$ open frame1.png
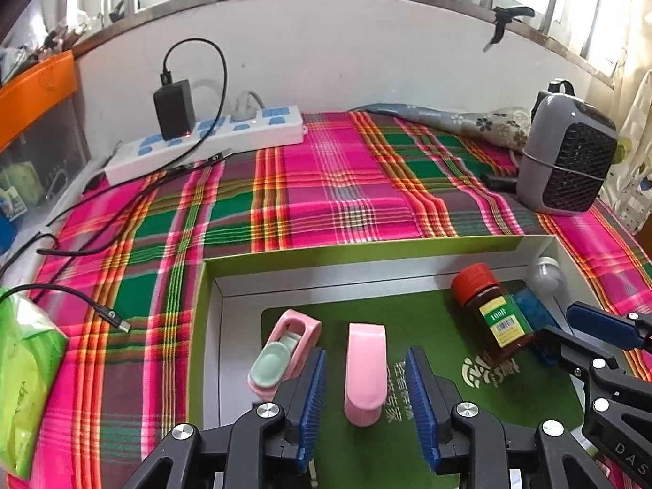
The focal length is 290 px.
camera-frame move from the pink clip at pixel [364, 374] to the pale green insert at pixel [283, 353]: 3.6cm left, 0.8cm up and 0.4cm forward
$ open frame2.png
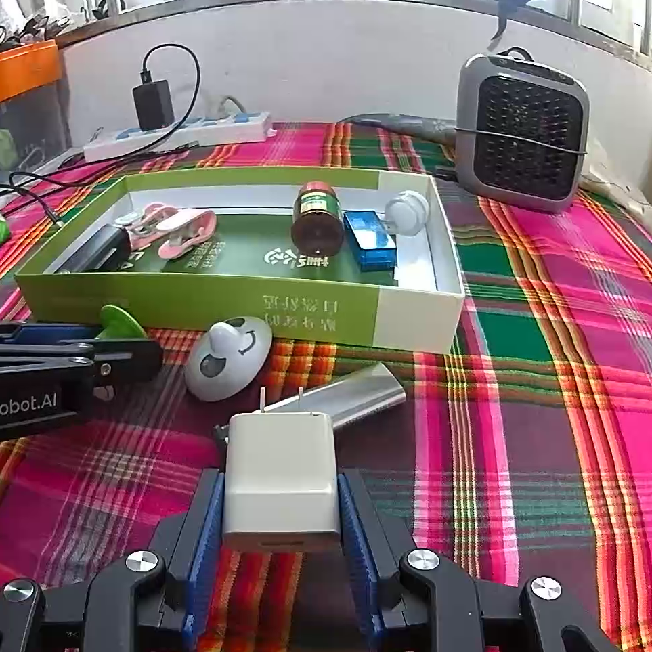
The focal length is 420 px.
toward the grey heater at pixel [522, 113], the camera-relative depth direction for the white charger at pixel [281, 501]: farther
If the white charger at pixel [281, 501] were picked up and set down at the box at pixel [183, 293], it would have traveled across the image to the left.
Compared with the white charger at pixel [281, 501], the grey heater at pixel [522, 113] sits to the right in the photo.
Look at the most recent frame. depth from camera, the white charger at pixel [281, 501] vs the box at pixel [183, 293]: closer
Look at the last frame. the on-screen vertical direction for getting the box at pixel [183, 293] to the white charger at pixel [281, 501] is down
